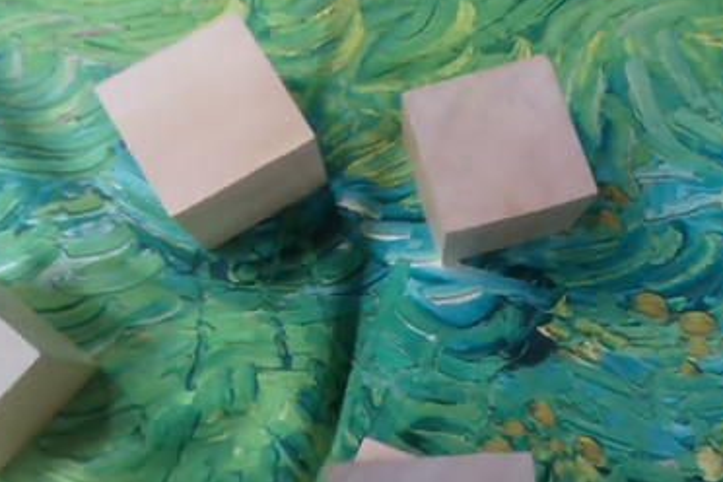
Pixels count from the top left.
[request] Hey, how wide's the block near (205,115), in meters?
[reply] About 0.059 meters.
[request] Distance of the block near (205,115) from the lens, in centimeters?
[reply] About 32.3 centimeters.
